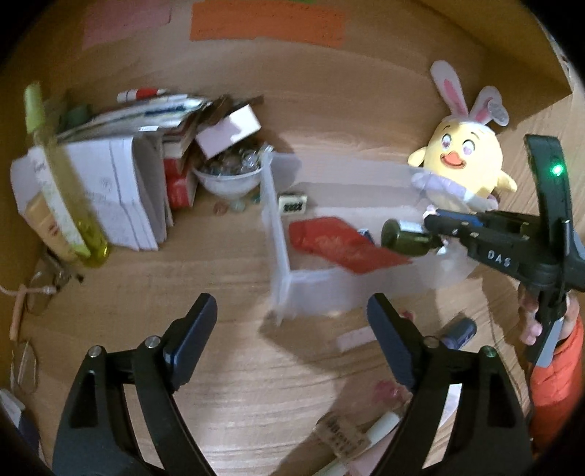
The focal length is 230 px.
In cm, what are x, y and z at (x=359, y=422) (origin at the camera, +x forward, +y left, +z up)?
(12.7, -5.3, -14.6)

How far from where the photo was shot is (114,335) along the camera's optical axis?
5.73 inches

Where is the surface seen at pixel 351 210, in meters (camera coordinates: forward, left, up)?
(0.306, -0.082, 0.037)

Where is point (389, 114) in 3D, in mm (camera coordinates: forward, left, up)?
(317, -165, 209)

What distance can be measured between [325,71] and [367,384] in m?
0.373

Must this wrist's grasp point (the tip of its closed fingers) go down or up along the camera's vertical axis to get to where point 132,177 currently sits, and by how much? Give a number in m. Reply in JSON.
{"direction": "up", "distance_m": 0.085}

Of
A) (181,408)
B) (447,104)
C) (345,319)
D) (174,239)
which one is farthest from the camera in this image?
(447,104)

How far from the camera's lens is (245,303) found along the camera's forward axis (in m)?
0.195

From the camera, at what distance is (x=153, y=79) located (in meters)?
0.205

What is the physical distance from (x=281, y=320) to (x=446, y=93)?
1.420 ft

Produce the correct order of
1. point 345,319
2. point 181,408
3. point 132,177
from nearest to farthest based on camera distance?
1. point 181,408
2. point 132,177
3. point 345,319

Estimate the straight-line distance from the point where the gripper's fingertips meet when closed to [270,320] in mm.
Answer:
71

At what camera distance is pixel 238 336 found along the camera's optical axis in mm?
172

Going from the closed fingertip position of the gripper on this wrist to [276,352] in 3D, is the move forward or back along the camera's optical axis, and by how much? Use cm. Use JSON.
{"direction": "forward", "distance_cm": 3.6}

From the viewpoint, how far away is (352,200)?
303 millimetres

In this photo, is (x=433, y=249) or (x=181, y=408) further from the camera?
(x=433, y=249)

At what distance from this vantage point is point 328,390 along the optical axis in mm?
147

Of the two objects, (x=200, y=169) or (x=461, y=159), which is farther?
(x=461, y=159)

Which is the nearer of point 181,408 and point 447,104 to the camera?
point 181,408

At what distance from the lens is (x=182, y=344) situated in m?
0.070

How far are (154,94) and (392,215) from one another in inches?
14.93

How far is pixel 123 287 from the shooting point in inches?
7.14

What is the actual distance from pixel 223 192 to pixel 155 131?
0.122m

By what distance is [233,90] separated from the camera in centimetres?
25.3

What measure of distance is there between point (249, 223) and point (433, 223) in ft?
0.670

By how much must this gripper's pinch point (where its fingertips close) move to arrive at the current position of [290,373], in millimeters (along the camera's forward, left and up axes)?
(25, 1, -73)

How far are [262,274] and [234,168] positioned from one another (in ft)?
0.408
